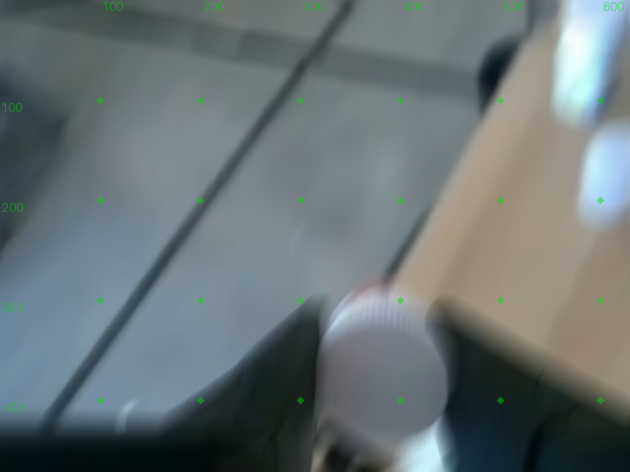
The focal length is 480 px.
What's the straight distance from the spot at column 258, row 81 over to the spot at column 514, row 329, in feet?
approx. 7 feet
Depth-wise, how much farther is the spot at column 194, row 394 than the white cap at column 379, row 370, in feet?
approx. 5 feet
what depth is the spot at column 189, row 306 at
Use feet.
approx. 6 feet
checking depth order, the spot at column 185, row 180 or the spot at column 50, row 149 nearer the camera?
the spot at column 185, row 180
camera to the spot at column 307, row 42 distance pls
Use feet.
approx. 7 feet
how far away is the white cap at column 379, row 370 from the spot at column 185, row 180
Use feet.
approx. 7 feet
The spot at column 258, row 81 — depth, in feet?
approx. 7 feet
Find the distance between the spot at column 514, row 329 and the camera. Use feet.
approx. 1 foot
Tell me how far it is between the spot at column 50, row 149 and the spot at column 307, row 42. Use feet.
approx. 5 feet
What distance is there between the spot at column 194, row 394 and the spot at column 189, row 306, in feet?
approx. 1 foot
